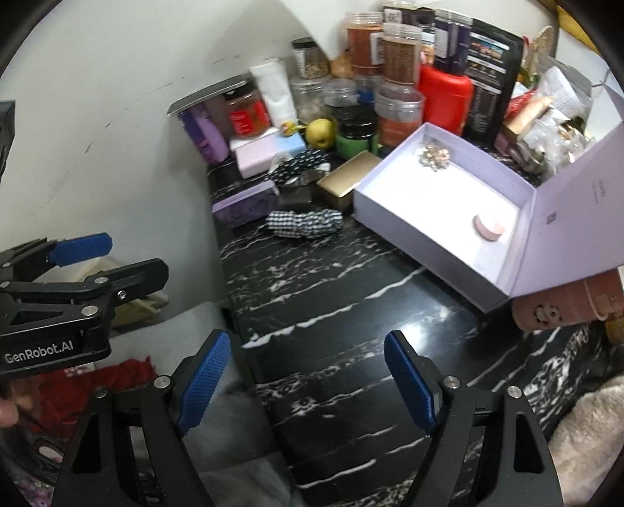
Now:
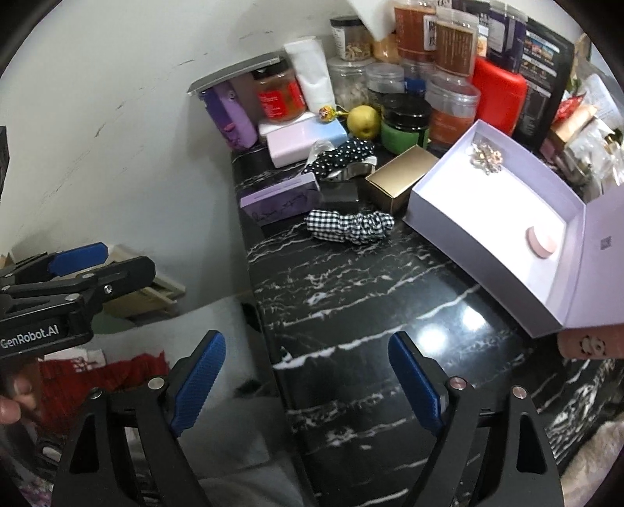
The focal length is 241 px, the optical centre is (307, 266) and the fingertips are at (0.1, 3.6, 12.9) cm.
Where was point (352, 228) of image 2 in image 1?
[305, 224]
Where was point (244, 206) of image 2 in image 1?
[215, 211]
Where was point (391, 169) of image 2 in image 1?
[339, 173]
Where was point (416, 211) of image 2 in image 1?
[361, 207]
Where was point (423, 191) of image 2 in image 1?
[365, 190]
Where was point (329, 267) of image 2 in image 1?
[288, 259]
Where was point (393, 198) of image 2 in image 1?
[339, 197]
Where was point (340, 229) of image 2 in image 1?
[295, 226]
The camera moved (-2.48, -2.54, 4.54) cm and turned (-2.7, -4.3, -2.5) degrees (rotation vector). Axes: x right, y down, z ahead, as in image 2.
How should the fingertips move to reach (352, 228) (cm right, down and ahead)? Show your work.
Match in image 1: (305, 224)
Lens distortion: small
Corrected for the turn = (305, 224) rotated by (2.7, 4.3, 2.5) degrees = (325, 212)
Parallax in x = 325 − 352 = -27 px
Pixels from centre = 325 − 307 = 18 px
Depth = (focal length × move right − pixels from centre × move ahead) / parallax = (241 × (-2.48) − 18 × 4.54) / (-27) = (-597.68 − 81.72) / (-27) = -679.4 / (-27) = 25.2 cm
Right of the camera ≈ 4.8 cm
Down from the camera ≈ -4.1 cm
From the fingertips = (right, down, depth) − fingertips = (4.8, -4.1, 25.2) − (0.1, 3.6, 12.9) = (4.7, -7.7, 12.3) cm
Between the fingers? no
